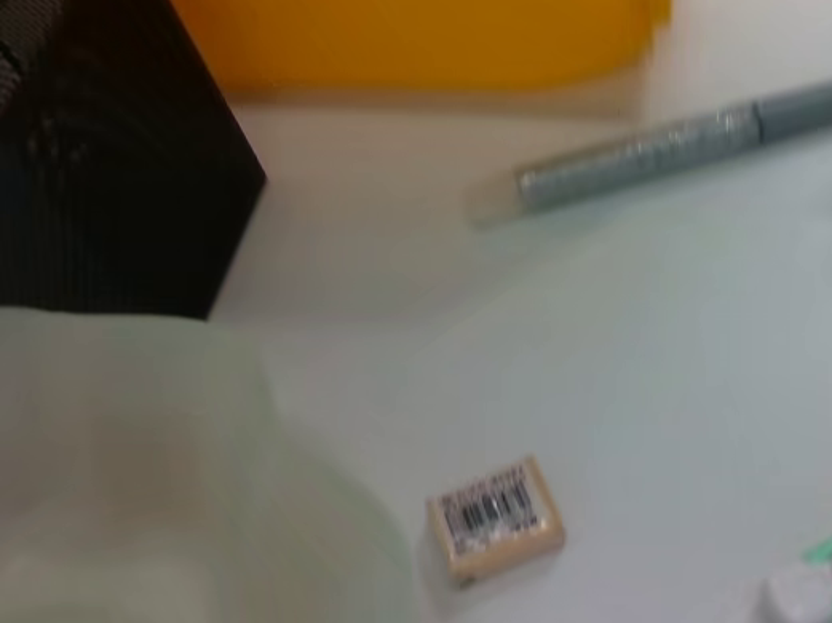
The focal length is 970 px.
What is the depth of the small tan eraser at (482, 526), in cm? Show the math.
True size: about 3.1 cm
Opposite edges: (440, 543), (551, 499)
Size in the image = sqrt((551 - 440)^2 + (543 - 499)^2) = 119 px
Depth = focal length * true size / size in the image = 970 * 3.1 / 119 = 25.3 cm
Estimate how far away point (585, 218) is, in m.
0.319
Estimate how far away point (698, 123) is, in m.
0.318
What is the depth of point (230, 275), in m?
0.326
